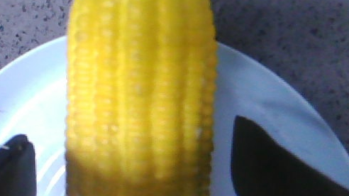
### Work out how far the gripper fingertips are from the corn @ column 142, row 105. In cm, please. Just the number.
2.8

